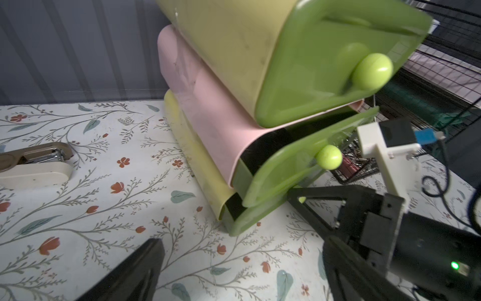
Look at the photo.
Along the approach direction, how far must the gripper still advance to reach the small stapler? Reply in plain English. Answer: Along where the gripper points, the separation between its tips and the small stapler is 9.9 cm.
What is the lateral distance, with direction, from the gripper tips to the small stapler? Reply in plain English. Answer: Lining my fingers up with the small stapler takes a sideways move of 22.5 cm left.
